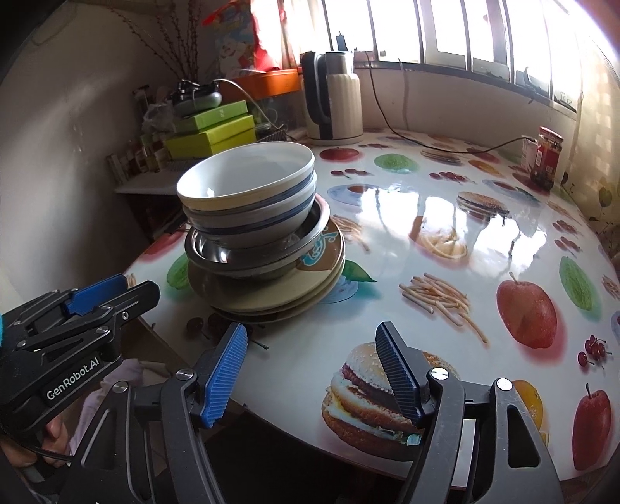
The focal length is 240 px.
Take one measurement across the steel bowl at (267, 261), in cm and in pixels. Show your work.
Physical size ≈ 10.2 cm
Opposite edges: (194, 263), (324, 228)
Size in the image = √((324 − 194)² + (263 − 228)²) = 135 px
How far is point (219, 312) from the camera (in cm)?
18.1
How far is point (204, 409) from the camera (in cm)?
6.2
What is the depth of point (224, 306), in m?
0.170
